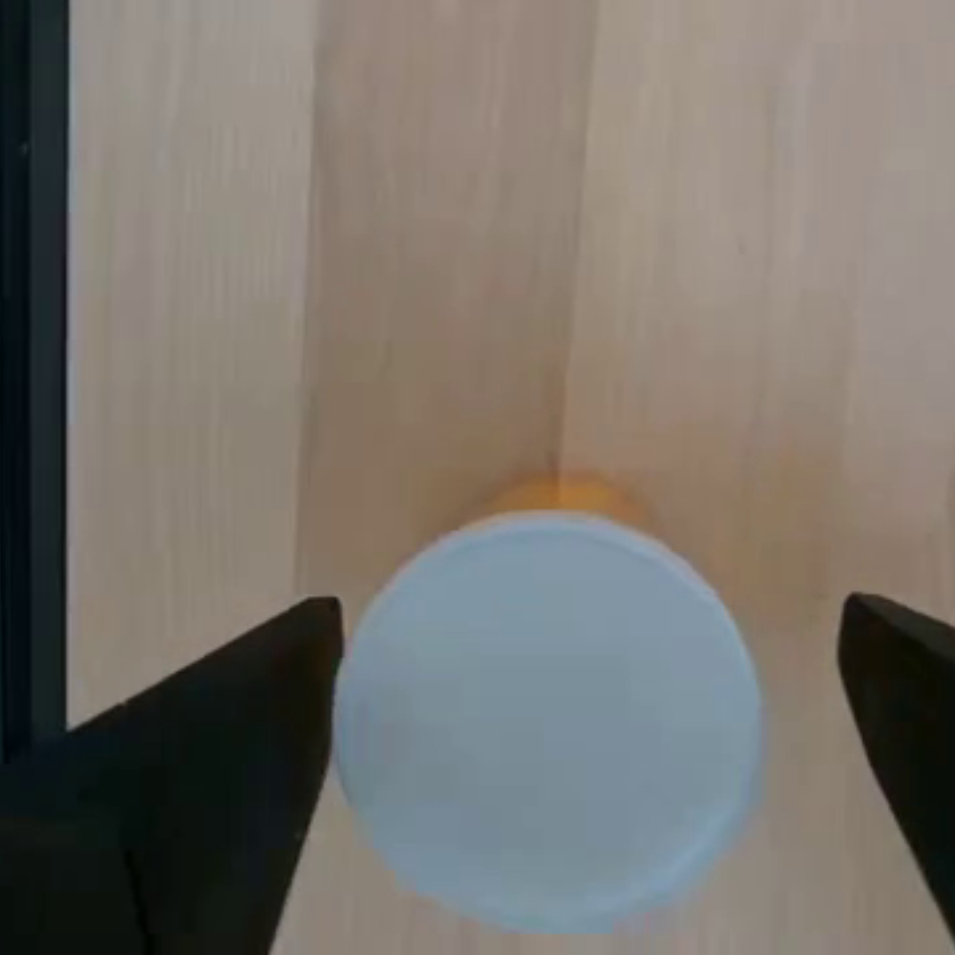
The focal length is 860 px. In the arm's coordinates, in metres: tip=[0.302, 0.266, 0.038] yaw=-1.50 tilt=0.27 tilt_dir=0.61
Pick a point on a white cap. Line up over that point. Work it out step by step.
White cap: at (550, 693)
Where the gripper would land: (589, 624)
Error right in the image ≈ -0.003 m
Error up in the image ≈ -0.001 m
Image right, in the arm's axes = (cos(yaw), sin(yaw)) = (cos(-1.50), sin(-1.50)) = (0.071, -0.997)
Image up, in the arm's axes = (-sin(yaw), cos(yaw)) = (0.997, 0.071)
Move = error right * image right + error up * image up = -0.003 * (0.071, -0.997) + (-0.001) * (0.997, 0.071) = (-0.001, 0.003) m
New position = tip + move = (0.302, 0.266) + (-0.001, 0.003) = (0.301, 0.269) m
Distance to move = sqrt((-0.001)^2 + 0.003^2) = 0.003 m
Lined up before the move (within 0.02 m)? 0.003 < 0.02, so yes
